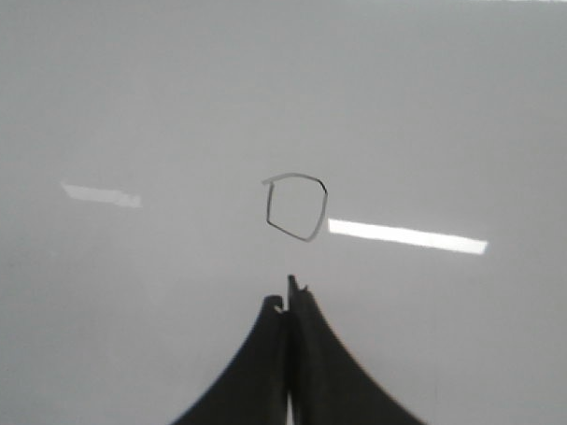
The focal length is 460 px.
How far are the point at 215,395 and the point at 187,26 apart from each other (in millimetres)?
445

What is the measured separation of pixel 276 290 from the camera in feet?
1.326

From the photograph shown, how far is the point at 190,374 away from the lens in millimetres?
408

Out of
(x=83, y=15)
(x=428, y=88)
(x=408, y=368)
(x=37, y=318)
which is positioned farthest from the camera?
(x=83, y=15)

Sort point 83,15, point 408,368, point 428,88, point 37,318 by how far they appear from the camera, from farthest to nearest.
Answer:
1. point 83,15
2. point 37,318
3. point 428,88
4. point 408,368

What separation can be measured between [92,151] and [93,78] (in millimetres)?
76

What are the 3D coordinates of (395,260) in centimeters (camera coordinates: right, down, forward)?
(9.5, 4.0, 39.2)

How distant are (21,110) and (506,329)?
19.54 inches

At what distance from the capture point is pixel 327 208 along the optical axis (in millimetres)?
407

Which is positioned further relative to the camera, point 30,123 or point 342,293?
point 30,123

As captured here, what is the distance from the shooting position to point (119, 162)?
445 millimetres

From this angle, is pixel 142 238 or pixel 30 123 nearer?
pixel 142 238

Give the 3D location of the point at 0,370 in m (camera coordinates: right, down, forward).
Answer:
(-0.266, 0.148, 0.438)

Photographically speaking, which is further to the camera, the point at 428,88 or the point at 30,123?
the point at 30,123

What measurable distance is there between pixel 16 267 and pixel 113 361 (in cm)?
13.5

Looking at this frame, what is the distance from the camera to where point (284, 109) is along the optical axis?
1.399 feet

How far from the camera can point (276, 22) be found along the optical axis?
0.440 m

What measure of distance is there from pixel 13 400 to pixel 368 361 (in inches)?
12.93

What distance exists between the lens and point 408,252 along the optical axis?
15.40 inches

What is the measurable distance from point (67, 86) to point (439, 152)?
36.8 cm

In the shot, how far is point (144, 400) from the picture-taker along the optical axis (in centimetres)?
41.3

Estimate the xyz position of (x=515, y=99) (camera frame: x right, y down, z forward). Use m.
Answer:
(0.199, -0.097, 0.397)

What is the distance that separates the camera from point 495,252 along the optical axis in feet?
1.250
